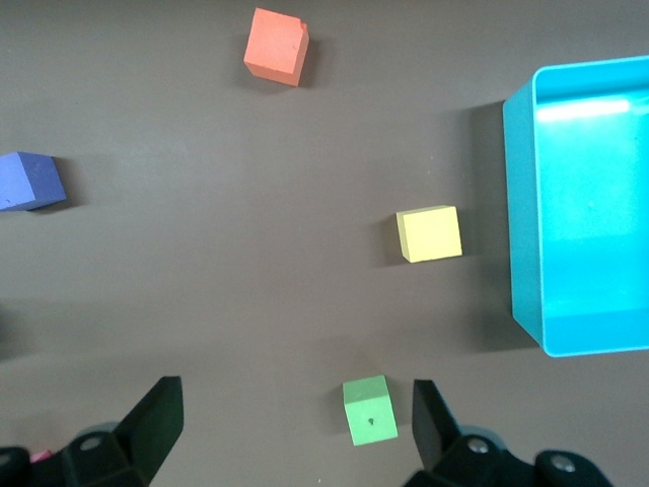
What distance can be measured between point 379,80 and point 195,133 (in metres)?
0.25

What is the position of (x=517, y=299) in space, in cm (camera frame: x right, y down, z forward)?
(25.2, 7.2, 51.5)

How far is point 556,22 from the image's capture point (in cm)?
49.0

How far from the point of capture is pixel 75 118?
520 mm

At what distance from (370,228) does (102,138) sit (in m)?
0.38

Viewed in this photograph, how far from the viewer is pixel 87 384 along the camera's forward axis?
1.880 ft

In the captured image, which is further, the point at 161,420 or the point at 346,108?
the point at 346,108

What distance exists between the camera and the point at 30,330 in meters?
0.57

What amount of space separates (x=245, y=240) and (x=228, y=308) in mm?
100

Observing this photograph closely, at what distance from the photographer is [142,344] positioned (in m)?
0.56

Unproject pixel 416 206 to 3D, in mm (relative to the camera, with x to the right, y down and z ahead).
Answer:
(119, -52, 526)

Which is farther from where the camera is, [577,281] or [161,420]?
[577,281]

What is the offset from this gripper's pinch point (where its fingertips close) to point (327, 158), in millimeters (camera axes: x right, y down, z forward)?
(11, -174, 356)

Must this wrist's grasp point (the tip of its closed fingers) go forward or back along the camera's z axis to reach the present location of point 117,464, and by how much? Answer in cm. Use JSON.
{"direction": "back", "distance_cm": 6.7}

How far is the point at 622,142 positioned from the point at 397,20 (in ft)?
1.08

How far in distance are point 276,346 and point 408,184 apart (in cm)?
29.0

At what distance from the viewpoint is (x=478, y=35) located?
1.620 ft

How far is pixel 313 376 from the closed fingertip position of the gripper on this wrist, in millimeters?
420

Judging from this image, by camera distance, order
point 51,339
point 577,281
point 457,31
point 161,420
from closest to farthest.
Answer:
point 161,420 < point 457,31 < point 577,281 < point 51,339

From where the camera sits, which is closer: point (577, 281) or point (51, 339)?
point (577, 281)

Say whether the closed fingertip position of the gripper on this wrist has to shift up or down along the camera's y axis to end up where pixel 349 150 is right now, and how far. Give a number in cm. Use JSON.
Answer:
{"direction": "up", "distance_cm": 18.4}

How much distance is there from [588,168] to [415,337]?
0.32m

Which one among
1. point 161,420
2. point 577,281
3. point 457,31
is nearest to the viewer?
point 161,420

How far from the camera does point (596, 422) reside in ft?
1.84

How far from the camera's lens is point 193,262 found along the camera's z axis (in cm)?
54.3

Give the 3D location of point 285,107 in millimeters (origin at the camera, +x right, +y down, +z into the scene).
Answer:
(-54, -180, 512)

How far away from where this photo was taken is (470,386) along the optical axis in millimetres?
559
